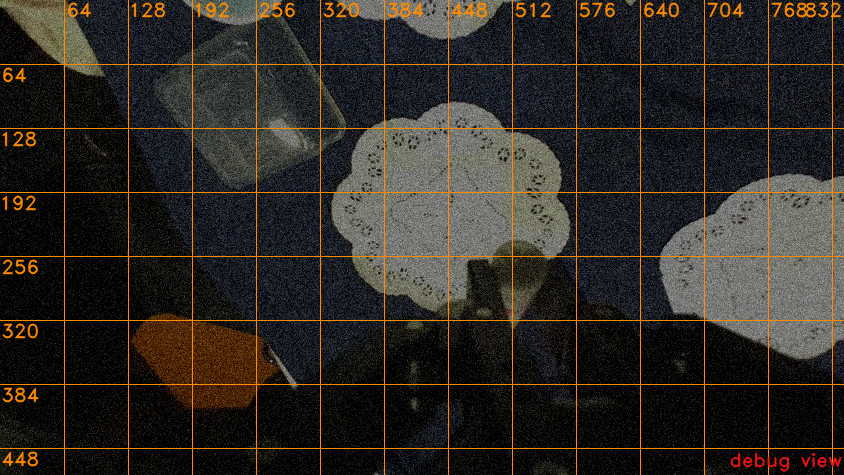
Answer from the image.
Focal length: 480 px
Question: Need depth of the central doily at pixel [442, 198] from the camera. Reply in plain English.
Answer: From the viewpoint of this photo, the central doily at pixel [442, 198] is 0.500 m away.

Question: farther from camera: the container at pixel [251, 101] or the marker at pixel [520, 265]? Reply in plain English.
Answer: Measured from the camera, the farther of the container at pixel [251, 101] and the marker at pixel [520, 265] is the container.

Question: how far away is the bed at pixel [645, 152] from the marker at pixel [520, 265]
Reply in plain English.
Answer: Going straight from the marker at pixel [520, 265] to the bed at pixel [645, 152] covers 0.335 m.

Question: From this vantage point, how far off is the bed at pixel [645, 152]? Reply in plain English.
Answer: Looking through the camera, the bed at pixel [645, 152] is about 0.437 m away.

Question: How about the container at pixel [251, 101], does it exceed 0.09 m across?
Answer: Yes

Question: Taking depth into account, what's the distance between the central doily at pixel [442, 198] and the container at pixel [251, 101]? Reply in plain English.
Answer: Taking depth into account, the central doily at pixel [442, 198] and the container at pixel [251, 101] are 0.201 m apart.

